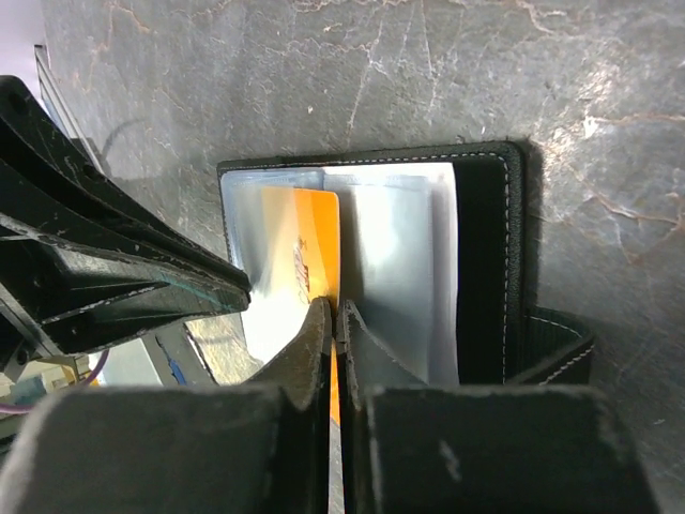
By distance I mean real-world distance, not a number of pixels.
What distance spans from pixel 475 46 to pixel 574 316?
0.069 m

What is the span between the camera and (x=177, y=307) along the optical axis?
7.21 inches

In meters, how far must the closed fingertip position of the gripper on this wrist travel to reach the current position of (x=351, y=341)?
0.047

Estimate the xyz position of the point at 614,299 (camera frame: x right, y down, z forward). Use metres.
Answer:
(0.060, 0.009, 0.091)

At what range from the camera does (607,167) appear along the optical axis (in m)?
0.086

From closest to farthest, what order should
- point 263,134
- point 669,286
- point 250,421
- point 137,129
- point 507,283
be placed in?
point 250,421 → point 669,286 → point 507,283 → point 263,134 → point 137,129

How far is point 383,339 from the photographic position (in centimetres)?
14.0

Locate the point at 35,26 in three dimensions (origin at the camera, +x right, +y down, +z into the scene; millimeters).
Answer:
(-412, -314, 562)

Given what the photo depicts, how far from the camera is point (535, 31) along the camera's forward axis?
0.299ft

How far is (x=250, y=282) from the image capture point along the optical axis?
199 millimetres

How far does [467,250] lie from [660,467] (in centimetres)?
6.3

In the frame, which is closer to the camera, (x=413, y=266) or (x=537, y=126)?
(x=537, y=126)

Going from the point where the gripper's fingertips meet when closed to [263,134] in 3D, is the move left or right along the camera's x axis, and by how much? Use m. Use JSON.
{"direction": "left", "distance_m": 0.031}

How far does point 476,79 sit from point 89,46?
39.3 centimetres

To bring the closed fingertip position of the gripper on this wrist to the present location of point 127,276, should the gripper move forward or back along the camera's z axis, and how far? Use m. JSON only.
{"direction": "forward", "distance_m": 0.019}

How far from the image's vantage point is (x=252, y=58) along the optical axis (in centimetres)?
17.6

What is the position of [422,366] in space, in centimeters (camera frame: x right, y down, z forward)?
(2.5, 3.3, 12.8)

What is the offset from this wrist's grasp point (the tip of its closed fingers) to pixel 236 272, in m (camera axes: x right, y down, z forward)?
(-0.045, -0.011, 0.041)

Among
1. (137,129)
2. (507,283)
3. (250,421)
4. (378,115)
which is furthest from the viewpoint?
(137,129)

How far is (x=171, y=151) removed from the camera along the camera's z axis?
10.59 inches

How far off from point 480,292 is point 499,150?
37 mm

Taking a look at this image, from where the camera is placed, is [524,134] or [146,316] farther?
[146,316]

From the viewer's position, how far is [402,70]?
12.0 centimetres

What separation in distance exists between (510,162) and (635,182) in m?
0.026

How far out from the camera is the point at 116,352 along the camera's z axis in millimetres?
579

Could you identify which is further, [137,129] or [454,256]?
[137,129]

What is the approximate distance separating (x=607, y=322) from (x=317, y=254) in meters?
0.090
